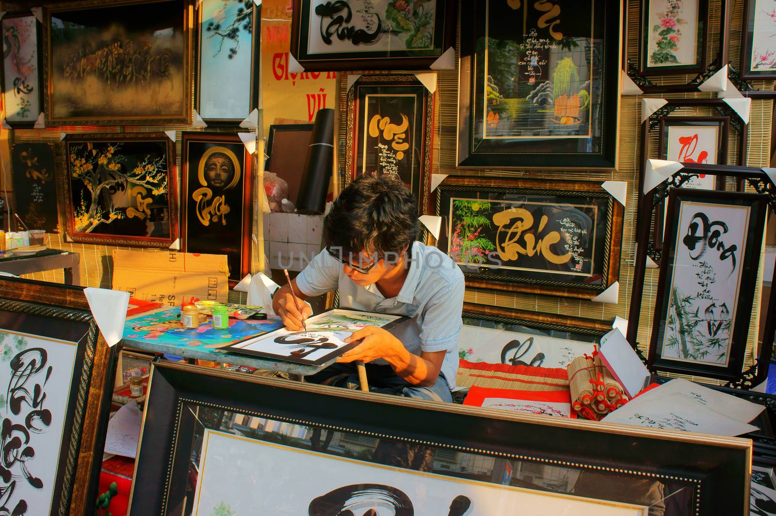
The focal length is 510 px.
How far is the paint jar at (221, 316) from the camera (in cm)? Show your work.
Opposite edges: (220, 304), (220, 329)
Physical span: about 9.2 cm
Span in pixels = 329 - 304 = 25 px
Depth = focal length * physical span / span in pixels = 510 * 9.2 / 25 = 187.7 cm
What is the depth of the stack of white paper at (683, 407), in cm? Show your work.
Opposite edges: (612, 411), (757, 429)
Physical span: about 35.0 cm
Span in pixels = sqrt((757 - 612)^2 + (429 - 411)^2) = 146 px
Depth = focal length * physical span / span in pixels = 510 * 35.0 / 146 = 122.3 cm
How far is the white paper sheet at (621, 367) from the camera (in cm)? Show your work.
Opposite edges: (603, 335), (643, 389)
Physical span: about 25.8 cm
Span in pixels = sqrt((643 - 603)^2 + (389 - 335)^2) = 67 px
Depth = focal length * physical span / span in pixels = 510 * 25.8 / 67 = 196.4 cm
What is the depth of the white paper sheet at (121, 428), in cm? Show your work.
Opposite edges: (131, 399), (122, 456)
Physical span: about 22.0 cm
Span in pixels = sqrt((131 - 122)^2 + (456 - 399)^2) = 58 px
Depth = focal length * physical span / span in pixels = 510 * 22.0 / 58 = 193.4 cm
